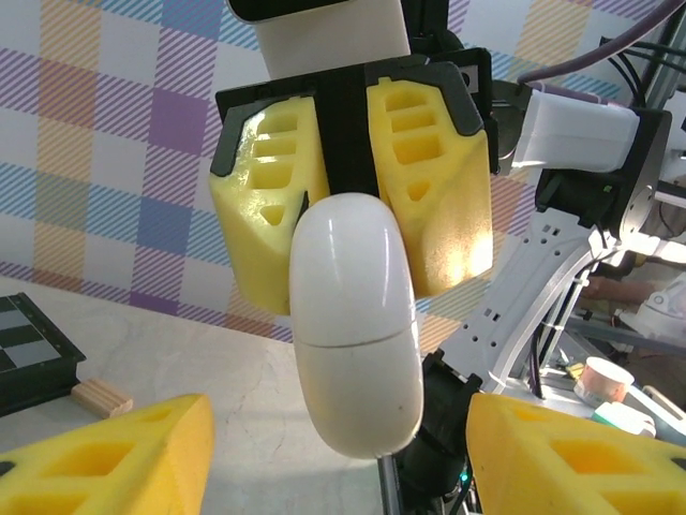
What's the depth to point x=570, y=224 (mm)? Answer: ~406 mm
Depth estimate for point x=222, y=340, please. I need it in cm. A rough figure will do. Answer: ~65 cm
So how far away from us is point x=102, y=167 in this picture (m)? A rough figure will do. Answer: ~0.69 m
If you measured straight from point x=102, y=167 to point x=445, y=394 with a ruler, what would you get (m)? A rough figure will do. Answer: ~0.64 m
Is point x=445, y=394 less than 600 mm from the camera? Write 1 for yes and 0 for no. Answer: 1
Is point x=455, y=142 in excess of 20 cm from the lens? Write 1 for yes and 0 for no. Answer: 0
